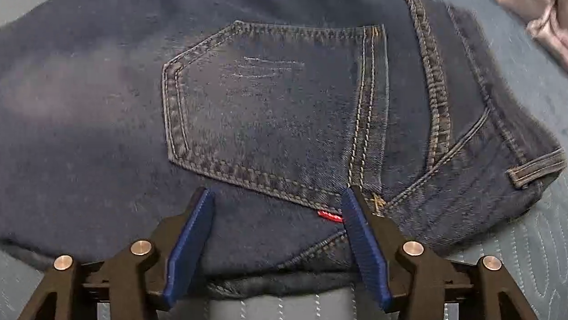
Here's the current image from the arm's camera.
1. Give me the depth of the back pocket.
It's roughly 15.8 centimetres from the lens.
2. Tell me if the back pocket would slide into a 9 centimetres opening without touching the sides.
no
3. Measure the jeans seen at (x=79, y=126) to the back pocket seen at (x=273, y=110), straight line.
Somewhere around 13.0 centimetres.
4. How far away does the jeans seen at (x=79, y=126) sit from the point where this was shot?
15.0 centimetres.
